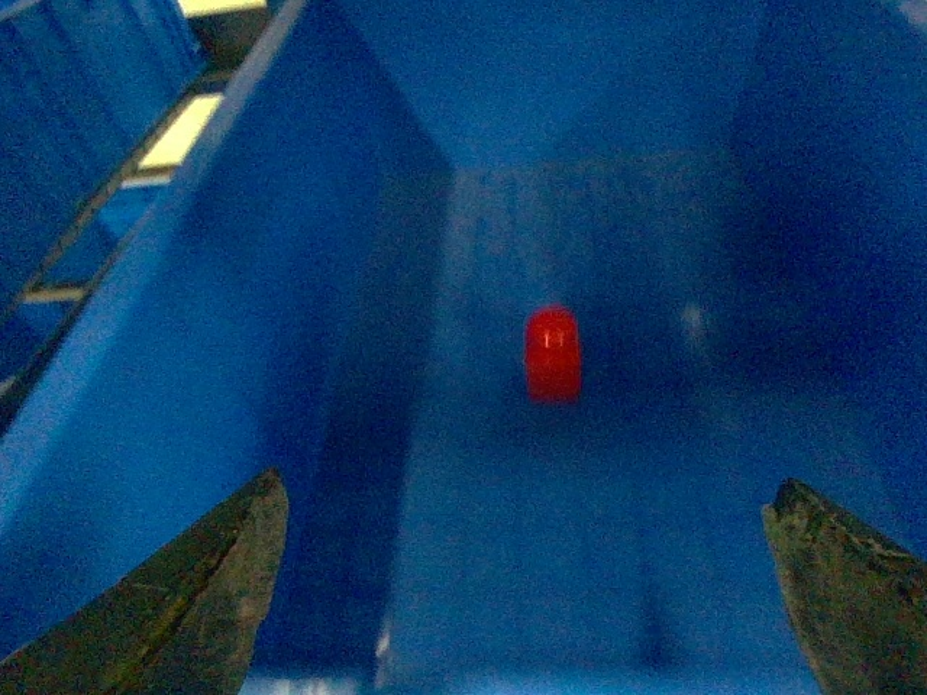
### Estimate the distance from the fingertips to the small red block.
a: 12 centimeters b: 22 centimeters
b

